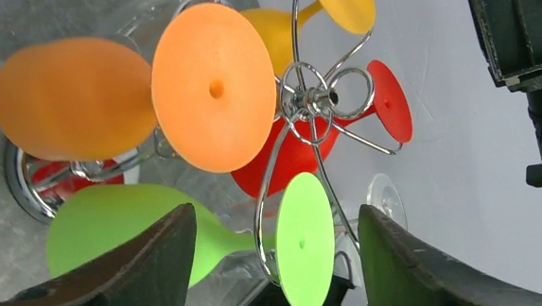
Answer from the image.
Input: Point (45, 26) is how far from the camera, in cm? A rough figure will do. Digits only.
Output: 47
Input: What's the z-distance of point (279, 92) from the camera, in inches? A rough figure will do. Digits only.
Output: 10
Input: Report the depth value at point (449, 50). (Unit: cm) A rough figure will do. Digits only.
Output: 68
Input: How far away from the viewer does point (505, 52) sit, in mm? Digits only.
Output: 283
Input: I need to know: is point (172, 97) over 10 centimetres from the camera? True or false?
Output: True
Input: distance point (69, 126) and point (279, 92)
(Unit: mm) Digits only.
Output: 122
